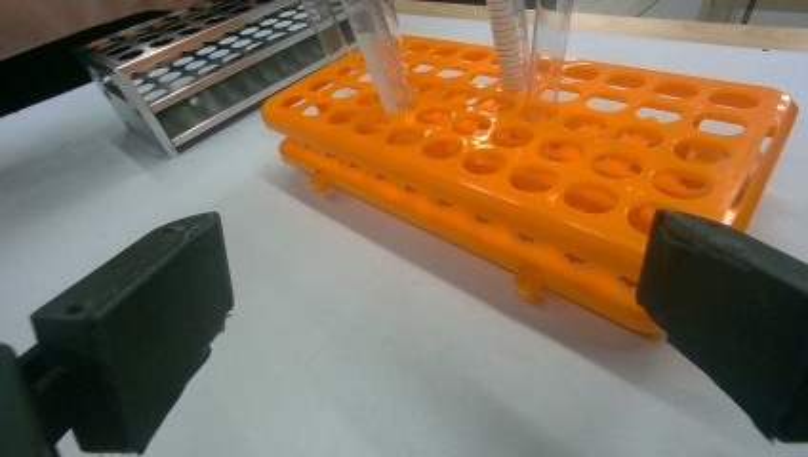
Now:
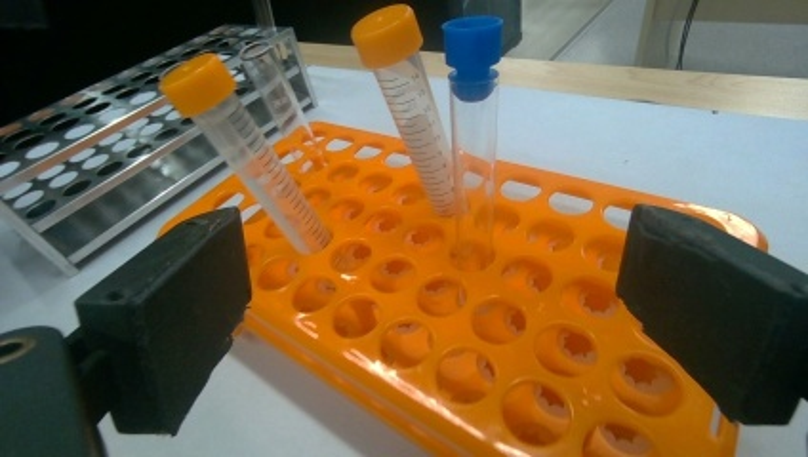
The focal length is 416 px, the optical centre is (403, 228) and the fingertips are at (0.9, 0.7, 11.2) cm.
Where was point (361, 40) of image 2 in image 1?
out of view
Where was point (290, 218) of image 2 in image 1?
[391, 83]
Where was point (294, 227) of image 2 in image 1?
[392, 91]
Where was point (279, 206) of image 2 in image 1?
[386, 74]
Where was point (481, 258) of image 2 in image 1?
[546, 114]
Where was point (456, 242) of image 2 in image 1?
[525, 106]
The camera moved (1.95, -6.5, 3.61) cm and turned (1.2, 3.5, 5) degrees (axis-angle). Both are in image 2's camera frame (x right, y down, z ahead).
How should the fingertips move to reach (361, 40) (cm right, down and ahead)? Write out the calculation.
Same point in image 1: out of view, so can't triangulate
Depth ≈ 12.9 cm
Right of the camera = (x − centre x) × depth ÷ focal length = (361 − 403) × 12.9 ÷ 416 = -1.3 cm
Down from the camera = (y − centre y) × depth ÷ focal length = (40 − 228) × 12.9 ÷ 416 = -5.8 cm
From the fingertips = (right, down, depth) − fingertips = (-1.3, -5.8, 12.9) − (0.9, 0.7, 11.2) = (-2.2, -6.5, 1.7) cm
If I closed now, would that point be between the fingertips? no
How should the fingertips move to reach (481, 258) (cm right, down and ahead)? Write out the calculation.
Same point in image 1: (546, 114)
Lens distortion: small
With the camera's turn undone = (546, 114) rotated by (-1.2, -3.5, -5) degrees = (508, 115)
Shift in y = 115 − 258 = -143 px
Pixels from centre = 115 − 228 = -113 px
Depth = (focal length × move down − pixels from centre × move ahead) ÷ shift = (416 × (-6.5) − (-113) × 3.61) ÷ (-143) = (-2704 − (-407.93)) ÷ (-143) = -2296.07 ÷ (-143) = 16.1 cm
Right of the camera = (x − centre x) × depth ÷ focal length = (481 − 403) × 16.1 ÷ 416 = 3.0 cm
Down from the camera = (y − centre y) × depth ÷ focal length = (258 − 228) × 16.1 ÷ 416 = 1.2 cm
From the fingertips = (right, down, depth) − fingertips = (3.0, 1.2, 16.1) − (0.9, 0.7, 11.2) = (2.1, 0.5, 4.9) cm
If I closed now, would that point be between the fingertips? no
